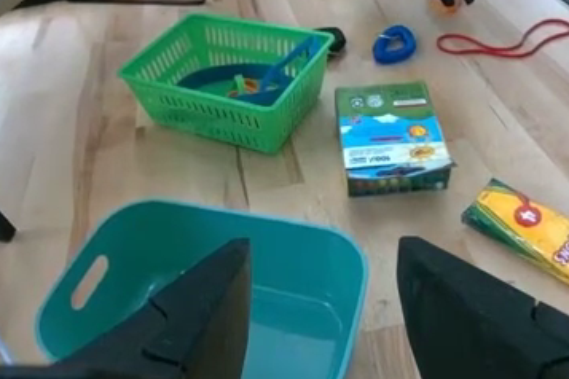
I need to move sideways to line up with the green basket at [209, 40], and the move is eight centimetres left.
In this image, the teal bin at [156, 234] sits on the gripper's left.
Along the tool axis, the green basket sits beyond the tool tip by forty-one centimetres.
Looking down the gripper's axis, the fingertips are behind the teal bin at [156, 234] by eighteen centimetres.
